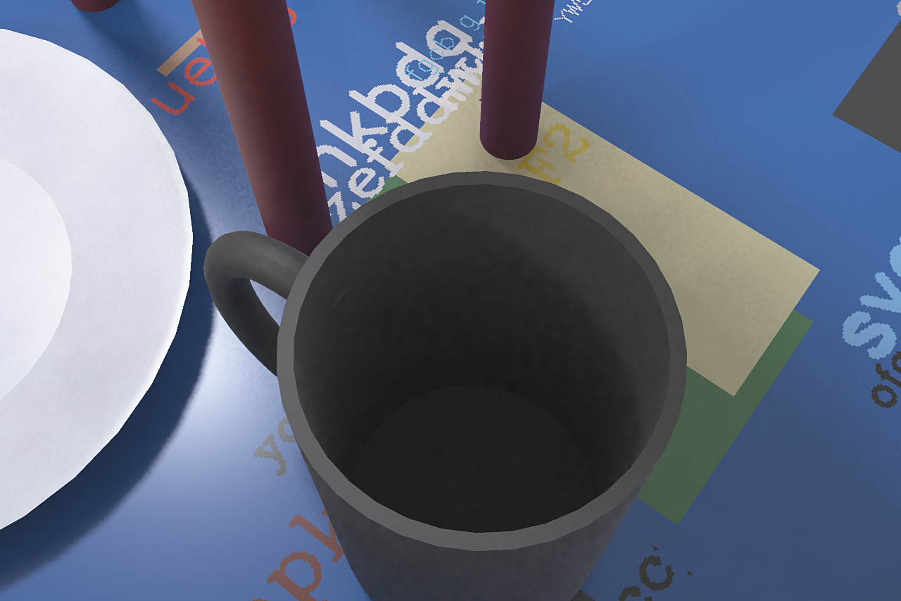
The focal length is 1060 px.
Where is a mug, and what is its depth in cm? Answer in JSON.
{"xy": [467, 380], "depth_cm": 30.0}
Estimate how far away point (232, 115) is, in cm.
24.4
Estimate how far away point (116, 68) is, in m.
0.357
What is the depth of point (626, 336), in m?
0.220
